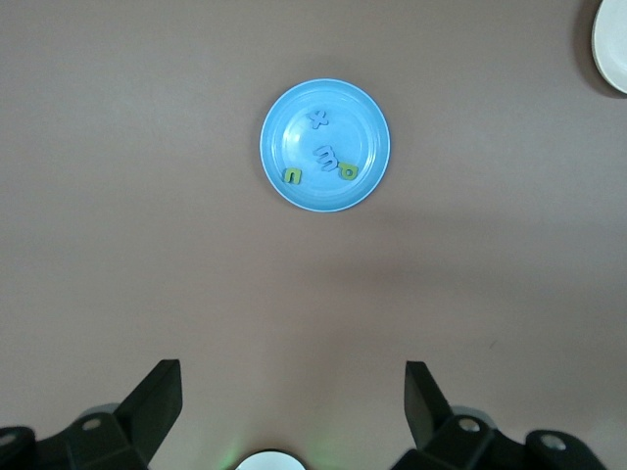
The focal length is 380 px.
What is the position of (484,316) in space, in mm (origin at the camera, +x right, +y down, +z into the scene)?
(303, 140, 683)

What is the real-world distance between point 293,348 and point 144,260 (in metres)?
0.29

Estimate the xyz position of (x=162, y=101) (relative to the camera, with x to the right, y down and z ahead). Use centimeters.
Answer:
(-23.6, -21.1, 57.7)

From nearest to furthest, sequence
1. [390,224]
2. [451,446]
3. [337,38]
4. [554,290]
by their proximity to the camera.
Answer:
[451,446]
[337,38]
[390,224]
[554,290]

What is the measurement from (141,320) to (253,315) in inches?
7.56

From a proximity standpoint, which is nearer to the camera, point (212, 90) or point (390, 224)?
point (212, 90)

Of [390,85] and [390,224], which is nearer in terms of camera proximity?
[390,85]

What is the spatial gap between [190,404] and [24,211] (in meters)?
0.43

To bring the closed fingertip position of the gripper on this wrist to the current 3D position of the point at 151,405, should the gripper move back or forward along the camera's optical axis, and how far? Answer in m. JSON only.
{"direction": "back", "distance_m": 0.041}

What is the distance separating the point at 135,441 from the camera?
0.381 ft

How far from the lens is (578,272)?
2.214 feet

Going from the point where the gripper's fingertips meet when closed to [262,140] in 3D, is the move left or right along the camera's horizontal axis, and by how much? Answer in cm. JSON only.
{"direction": "left", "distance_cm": 7.2}

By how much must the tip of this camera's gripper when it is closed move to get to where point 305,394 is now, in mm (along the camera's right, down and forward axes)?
(-11, 223, 533)

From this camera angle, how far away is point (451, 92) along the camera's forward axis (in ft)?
1.96

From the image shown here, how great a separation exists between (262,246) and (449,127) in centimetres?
36.0

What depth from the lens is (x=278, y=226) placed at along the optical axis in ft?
2.06

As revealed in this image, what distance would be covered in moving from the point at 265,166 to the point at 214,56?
182 millimetres

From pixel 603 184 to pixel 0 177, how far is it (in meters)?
0.99

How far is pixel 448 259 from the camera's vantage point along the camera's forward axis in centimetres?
65.7

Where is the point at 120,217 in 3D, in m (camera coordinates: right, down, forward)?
(-0.317, -0.035, 0.612)

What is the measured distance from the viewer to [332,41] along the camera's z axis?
57.2 cm

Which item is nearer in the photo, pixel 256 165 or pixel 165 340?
pixel 256 165

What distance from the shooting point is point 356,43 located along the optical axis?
0.57 meters

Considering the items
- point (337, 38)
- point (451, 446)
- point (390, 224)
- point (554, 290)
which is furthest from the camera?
point (554, 290)

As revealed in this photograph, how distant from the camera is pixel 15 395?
26.30 inches

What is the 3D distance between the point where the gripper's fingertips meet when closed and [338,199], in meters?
0.47

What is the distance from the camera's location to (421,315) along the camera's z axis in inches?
26.62
